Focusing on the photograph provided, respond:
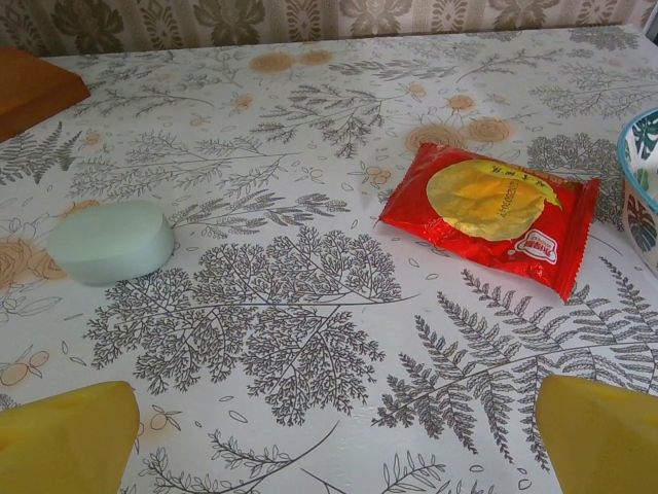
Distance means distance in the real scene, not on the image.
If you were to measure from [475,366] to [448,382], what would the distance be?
1.4 centimetres

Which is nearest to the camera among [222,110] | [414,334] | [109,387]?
[109,387]

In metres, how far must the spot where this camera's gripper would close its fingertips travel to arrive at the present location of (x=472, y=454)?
0.090

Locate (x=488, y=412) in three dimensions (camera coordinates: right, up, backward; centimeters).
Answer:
(6.3, -6.7, -16.1)

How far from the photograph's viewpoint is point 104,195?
0.260 meters

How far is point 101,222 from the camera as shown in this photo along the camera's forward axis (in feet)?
0.680

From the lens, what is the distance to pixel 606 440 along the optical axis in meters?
0.072

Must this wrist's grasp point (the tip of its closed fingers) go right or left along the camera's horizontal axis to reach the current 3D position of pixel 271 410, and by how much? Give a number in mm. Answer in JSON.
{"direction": "left", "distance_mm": 26}

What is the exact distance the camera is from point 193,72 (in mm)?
363

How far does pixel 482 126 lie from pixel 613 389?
0.240 m

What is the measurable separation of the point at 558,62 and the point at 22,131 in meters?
0.445

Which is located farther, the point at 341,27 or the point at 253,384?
the point at 341,27

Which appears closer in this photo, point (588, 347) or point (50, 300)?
point (588, 347)

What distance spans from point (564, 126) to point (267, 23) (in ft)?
0.949

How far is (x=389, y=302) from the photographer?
0.197 m

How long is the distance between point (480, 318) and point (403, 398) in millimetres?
54

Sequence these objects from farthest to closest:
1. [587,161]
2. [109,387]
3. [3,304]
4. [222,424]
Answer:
[587,161] → [3,304] → [222,424] → [109,387]

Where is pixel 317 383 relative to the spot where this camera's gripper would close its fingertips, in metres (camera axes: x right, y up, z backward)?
(-0.008, -0.023, -0.080)

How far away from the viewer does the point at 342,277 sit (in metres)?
0.208

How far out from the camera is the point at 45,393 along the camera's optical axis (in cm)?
17.6

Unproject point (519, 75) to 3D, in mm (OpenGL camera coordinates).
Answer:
(155, 141, -329)

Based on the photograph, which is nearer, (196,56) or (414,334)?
(414,334)

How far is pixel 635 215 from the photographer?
17.2 centimetres

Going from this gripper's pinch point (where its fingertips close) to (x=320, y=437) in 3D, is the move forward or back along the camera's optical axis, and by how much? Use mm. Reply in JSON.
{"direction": "forward", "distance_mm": 65}

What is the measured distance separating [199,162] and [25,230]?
0.372 feet

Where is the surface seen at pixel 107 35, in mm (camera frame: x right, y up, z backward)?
(-227, 214, -402)

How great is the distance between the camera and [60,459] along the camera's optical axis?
0.070 m
